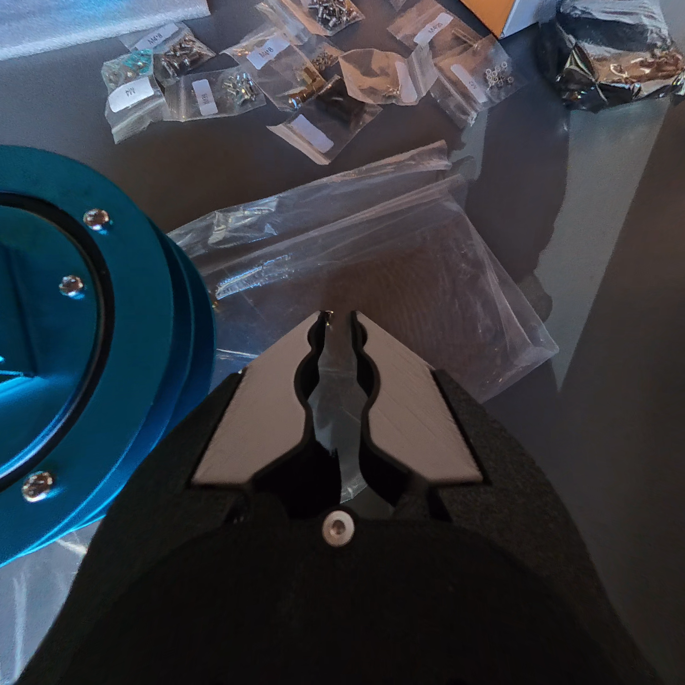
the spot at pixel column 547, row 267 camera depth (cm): 16.1
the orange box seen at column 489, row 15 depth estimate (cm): 18.4
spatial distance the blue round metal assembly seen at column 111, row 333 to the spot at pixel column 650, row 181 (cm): 27.9
